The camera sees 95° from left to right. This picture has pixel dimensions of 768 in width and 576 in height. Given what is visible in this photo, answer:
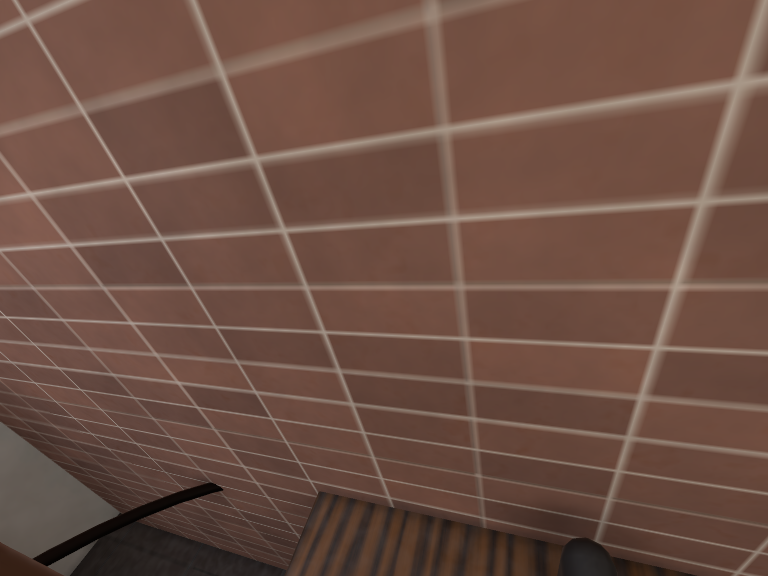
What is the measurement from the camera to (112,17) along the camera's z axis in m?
0.358

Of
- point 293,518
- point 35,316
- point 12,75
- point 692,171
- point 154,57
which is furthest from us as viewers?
point 293,518

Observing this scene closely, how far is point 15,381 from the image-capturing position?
44.22 inches

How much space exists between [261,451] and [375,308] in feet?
2.107

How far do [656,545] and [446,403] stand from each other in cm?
49.9

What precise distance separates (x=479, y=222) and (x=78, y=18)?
0.475 metres

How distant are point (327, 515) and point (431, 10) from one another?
3.370 ft

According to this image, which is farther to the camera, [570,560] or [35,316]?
[35,316]

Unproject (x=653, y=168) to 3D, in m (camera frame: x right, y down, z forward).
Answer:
(0.234, -0.104, 0.304)

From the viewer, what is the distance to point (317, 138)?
14.66 inches

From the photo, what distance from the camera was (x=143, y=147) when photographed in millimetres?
443

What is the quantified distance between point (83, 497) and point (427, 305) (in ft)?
7.983

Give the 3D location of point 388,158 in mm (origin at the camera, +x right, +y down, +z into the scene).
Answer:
(5, -134, 364)

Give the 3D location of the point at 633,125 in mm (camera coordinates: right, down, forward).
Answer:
(207, -135, 290)

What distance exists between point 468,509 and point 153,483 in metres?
1.291

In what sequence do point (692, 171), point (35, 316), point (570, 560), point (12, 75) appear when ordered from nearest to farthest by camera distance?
point (692, 171), point (12, 75), point (570, 560), point (35, 316)

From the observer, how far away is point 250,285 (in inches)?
21.23

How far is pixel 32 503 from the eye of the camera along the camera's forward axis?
1.669m

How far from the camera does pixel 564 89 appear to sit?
0.949 feet

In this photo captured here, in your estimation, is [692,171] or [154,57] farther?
[154,57]

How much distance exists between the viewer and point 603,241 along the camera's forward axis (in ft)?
1.156

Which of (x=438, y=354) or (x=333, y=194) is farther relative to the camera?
(x=438, y=354)

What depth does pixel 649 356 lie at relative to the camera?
0.416 m
